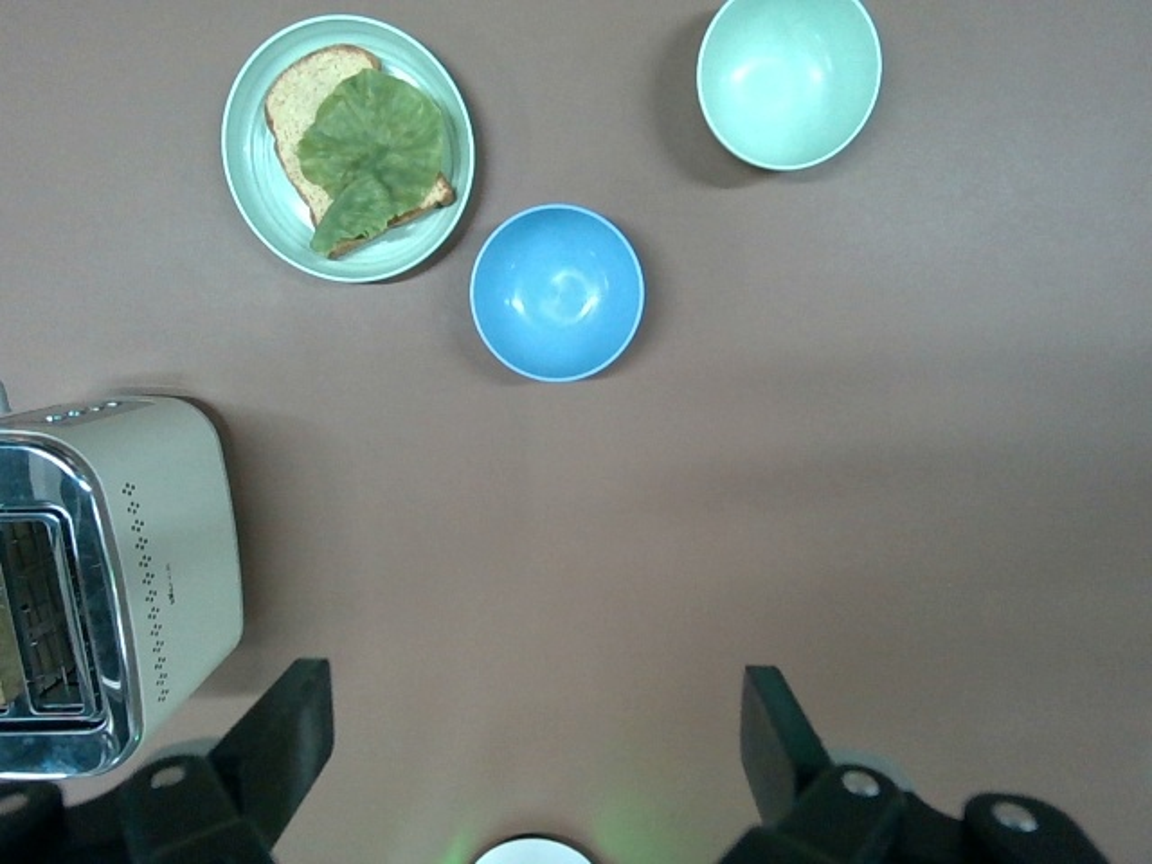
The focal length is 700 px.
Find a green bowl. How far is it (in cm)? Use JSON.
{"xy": [785, 67], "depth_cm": 54.8}
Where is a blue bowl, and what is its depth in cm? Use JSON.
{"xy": [558, 278], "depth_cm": 58.4}
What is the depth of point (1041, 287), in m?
0.591
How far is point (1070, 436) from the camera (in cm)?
61.7
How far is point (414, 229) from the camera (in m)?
0.578
